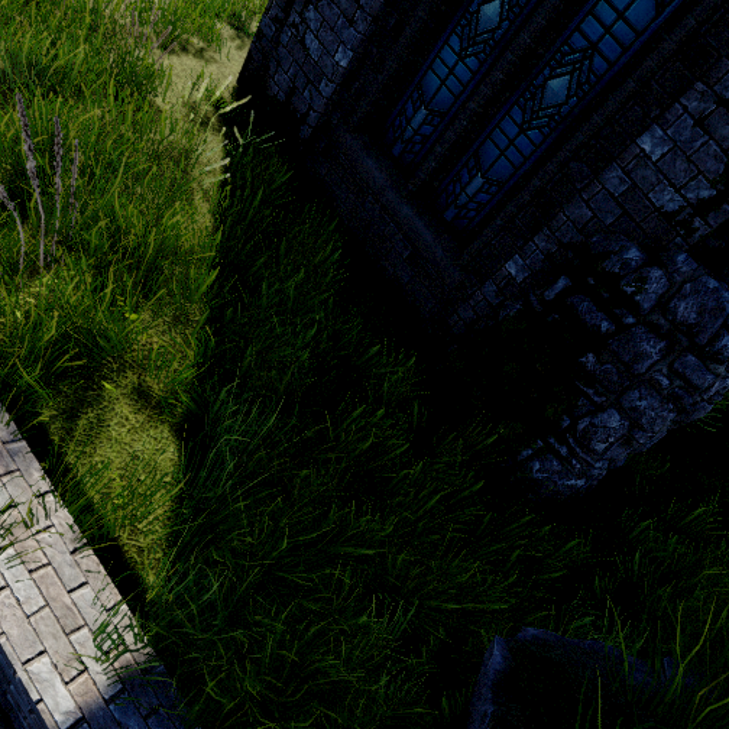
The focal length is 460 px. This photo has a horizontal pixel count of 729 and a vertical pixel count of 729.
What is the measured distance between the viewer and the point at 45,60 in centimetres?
449

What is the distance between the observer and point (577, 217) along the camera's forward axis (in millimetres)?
4176

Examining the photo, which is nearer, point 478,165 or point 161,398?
point 161,398

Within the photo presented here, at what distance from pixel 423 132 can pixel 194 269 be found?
301 centimetres

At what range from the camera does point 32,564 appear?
250cm

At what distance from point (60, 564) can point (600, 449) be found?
13.9ft

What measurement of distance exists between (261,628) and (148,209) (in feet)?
11.0

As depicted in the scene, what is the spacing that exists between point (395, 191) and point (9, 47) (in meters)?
3.59

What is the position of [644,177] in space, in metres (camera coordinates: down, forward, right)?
(-1.55, 3.79, 2.35)

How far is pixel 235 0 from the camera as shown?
25.3 feet

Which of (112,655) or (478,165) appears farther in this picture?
(478,165)

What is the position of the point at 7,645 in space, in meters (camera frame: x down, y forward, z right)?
(1.35, 2.27, -1.69)

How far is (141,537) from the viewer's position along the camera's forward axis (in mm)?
2907

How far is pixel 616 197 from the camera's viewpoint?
12.9ft

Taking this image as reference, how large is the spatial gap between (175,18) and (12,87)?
306 centimetres

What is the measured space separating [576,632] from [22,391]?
453 cm

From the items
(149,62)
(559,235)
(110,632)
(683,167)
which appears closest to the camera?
(110,632)

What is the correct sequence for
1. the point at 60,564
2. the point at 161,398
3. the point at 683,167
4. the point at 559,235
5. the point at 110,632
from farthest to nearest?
the point at 559,235 > the point at 683,167 > the point at 161,398 > the point at 60,564 > the point at 110,632

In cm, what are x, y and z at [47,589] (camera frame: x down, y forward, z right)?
(118, 247, -164)

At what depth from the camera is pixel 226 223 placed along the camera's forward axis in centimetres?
448

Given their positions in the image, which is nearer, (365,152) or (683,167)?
(683,167)

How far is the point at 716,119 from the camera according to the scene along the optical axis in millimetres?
3420

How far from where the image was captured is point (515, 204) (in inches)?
181
